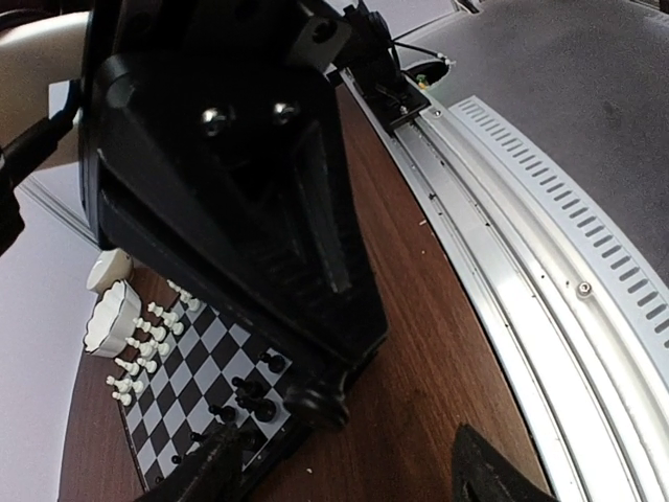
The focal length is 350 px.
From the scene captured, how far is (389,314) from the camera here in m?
0.277

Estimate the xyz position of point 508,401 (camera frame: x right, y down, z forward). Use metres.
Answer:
(0.103, 0.088, 0.193)

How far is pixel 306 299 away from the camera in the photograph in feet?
0.245

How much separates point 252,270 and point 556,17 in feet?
2.024

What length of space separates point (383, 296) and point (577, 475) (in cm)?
20.0

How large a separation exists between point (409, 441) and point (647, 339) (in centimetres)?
17.0

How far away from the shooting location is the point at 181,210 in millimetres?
66

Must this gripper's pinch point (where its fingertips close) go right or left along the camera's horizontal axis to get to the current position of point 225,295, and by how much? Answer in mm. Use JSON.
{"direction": "left", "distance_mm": 30}

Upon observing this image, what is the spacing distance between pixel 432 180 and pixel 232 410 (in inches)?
11.22

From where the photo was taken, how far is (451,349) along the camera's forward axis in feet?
0.767

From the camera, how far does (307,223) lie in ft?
0.300

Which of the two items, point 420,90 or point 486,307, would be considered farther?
point 420,90

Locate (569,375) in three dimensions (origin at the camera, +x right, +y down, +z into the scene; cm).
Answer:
(13.9, 7.1, 17.9)

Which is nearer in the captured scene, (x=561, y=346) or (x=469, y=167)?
(x=561, y=346)

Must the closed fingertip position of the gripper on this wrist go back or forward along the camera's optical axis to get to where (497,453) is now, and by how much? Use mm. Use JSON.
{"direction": "back", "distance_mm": 20}

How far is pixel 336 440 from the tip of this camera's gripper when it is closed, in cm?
16.4

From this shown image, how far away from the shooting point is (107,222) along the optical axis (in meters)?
0.083

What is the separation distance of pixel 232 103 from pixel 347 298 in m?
0.053

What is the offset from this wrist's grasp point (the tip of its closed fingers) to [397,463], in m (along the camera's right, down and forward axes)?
(0.034, 0.081, 0.112)

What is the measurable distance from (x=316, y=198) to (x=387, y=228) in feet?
0.808

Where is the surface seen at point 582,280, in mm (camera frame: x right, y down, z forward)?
(164, 13, 204)

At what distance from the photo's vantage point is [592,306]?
0.630ft

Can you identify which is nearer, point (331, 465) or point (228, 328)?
point (331, 465)

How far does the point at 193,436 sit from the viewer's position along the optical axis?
0.902ft

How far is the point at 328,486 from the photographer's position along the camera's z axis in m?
0.217

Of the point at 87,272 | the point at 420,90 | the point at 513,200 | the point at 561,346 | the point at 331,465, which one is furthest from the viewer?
the point at 87,272

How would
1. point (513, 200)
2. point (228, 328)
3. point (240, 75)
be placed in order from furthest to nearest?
point (228, 328), point (513, 200), point (240, 75)
